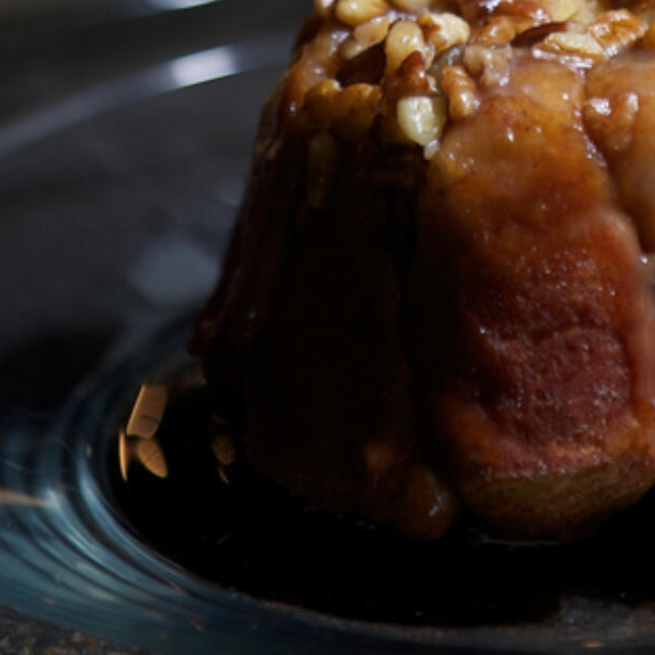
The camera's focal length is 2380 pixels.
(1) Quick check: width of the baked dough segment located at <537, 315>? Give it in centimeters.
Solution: Roughly 3.1 cm.
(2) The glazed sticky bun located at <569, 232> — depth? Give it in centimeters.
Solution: It's 29.6 cm away.
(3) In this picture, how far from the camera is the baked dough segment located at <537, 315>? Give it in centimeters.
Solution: Around 29.8 cm.
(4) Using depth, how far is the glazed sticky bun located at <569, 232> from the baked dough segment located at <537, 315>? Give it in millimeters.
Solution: Best guess: 11 mm.
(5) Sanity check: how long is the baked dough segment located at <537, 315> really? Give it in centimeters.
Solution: My estimate is 5.8 cm.
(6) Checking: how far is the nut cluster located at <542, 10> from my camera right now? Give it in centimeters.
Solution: 31.0 cm, roughly.
